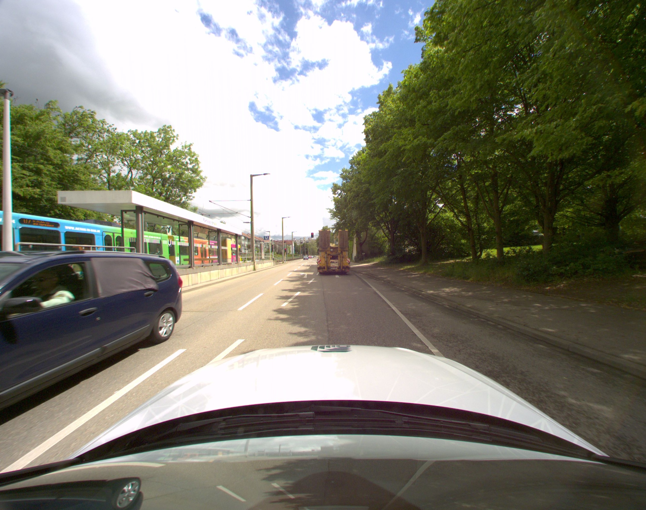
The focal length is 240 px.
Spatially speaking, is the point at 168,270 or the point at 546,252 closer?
the point at 168,270

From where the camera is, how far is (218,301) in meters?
8.15

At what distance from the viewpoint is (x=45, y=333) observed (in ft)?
8.13

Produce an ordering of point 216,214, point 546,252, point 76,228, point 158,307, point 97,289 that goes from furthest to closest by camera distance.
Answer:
point 216,214 > point 76,228 > point 546,252 > point 158,307 > point 97,289

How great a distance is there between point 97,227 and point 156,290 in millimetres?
13040

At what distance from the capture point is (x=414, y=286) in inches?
422

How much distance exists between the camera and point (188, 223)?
11.9 metres

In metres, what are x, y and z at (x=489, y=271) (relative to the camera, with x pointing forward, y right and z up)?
(10.94, 7.35, -0.78)

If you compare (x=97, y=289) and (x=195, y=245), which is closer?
(x=97, y=289)

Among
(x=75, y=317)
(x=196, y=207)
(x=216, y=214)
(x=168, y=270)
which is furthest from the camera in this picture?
(x=196, y=207)

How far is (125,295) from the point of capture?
358 cm

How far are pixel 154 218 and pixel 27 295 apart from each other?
8501mm

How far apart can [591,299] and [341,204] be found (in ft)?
76.4

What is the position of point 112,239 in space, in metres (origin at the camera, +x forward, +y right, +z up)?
(13.91, -12.36, 0.77)

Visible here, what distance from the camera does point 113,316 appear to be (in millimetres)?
3309

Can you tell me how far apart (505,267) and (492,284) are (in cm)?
128

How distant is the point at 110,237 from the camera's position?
13.9m

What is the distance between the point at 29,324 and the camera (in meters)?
2.39

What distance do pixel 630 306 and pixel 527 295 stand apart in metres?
2.01

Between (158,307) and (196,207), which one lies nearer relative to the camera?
(158,307)

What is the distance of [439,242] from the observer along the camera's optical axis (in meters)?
26.5

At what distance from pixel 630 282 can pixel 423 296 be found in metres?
5.19

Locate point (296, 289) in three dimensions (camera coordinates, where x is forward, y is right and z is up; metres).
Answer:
(11.18, -1.41, -1.65)
